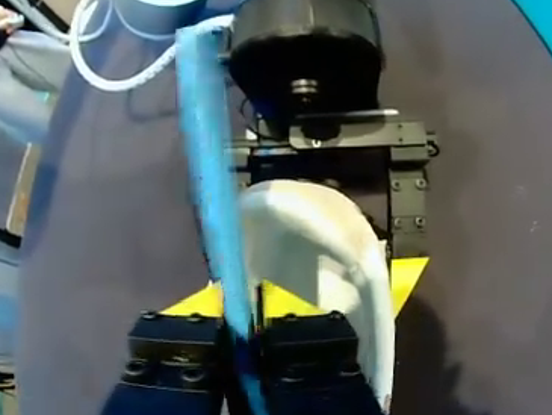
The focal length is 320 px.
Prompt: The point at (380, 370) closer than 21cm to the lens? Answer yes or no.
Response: Yes

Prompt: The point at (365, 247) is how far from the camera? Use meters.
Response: 0.116m

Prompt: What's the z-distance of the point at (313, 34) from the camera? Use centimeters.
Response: 10.3cm

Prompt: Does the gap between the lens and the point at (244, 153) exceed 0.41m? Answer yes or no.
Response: No

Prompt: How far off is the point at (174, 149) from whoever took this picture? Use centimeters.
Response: 28.4cm

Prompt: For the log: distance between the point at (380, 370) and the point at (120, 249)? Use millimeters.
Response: 245mm

